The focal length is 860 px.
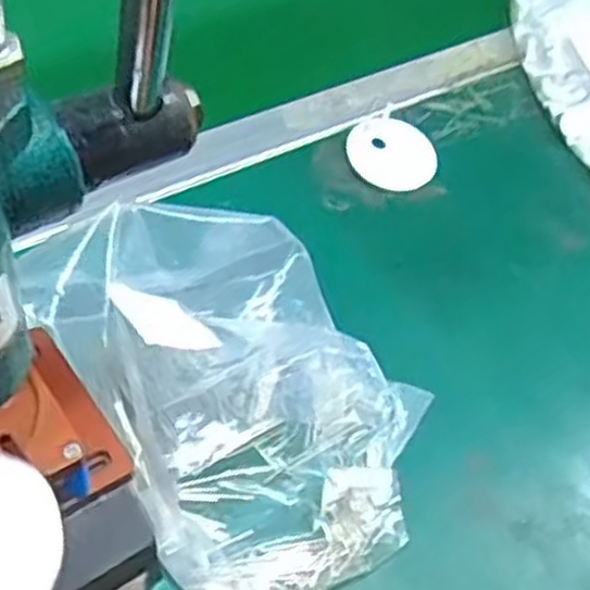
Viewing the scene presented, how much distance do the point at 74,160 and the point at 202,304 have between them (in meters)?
0.255

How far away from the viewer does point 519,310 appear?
0.547 meters

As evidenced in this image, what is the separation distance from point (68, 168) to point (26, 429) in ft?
0.421

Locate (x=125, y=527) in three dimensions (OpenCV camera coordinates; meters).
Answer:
(-0.072, 0.099, 0.365)

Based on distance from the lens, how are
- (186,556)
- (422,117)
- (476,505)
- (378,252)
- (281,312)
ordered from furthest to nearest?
1. (422,117)
2. (378,252)
3. (281,312)
4. (476,505)
5. (186,556)

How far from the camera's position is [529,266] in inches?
22.73

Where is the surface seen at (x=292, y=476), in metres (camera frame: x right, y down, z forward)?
(-0.001, 0.095, 0.447)

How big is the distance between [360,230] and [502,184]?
124mm

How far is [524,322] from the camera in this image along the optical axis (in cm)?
53.9

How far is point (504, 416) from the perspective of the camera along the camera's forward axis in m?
0.481

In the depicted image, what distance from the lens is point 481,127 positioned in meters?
0.641

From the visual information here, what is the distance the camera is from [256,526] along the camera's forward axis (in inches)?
16.81

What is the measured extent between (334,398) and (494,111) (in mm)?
297

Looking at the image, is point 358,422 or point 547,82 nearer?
point 358,422

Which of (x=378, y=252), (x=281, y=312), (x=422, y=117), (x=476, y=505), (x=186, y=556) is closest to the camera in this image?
(x=186, y=556)

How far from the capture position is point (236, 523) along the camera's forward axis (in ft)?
1.398

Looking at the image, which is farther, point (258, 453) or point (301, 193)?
point (301, 193)

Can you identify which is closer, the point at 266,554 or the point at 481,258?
the point at 266,554

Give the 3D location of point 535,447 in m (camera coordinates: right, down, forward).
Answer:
(0.135, 0.085, 0.476)

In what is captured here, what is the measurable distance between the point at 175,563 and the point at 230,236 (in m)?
0.196

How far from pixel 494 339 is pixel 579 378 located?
56mm

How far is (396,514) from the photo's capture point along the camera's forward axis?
16.85 inches

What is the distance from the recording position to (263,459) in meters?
0.449
